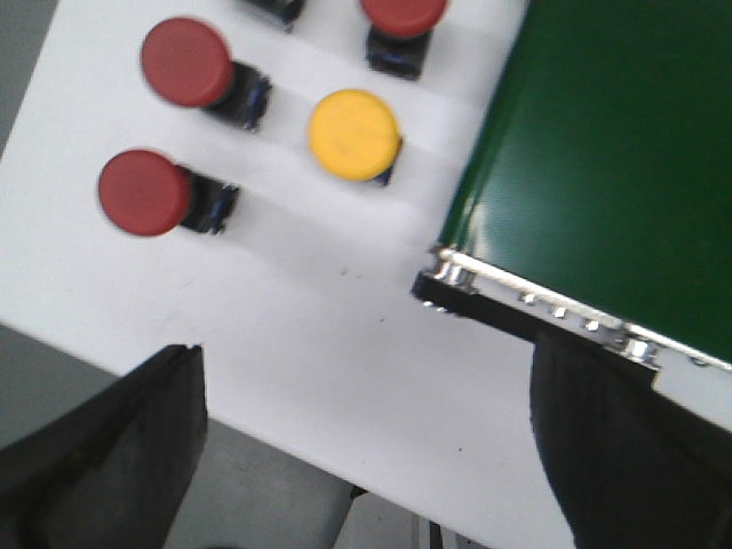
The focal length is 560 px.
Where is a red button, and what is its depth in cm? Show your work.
Position in the image: (187, 60)
Endpoints: (142, 61), (231, 61)
Size in the image = 231 - 142 = 89 px
Physical size ≈ 3.7 cm
Depth = focal length × physical size / size in the image = 560 × 3.7 / 89 = 23.3 cm
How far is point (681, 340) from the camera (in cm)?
23.1
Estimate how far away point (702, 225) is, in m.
0.228
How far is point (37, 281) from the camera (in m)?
0.319
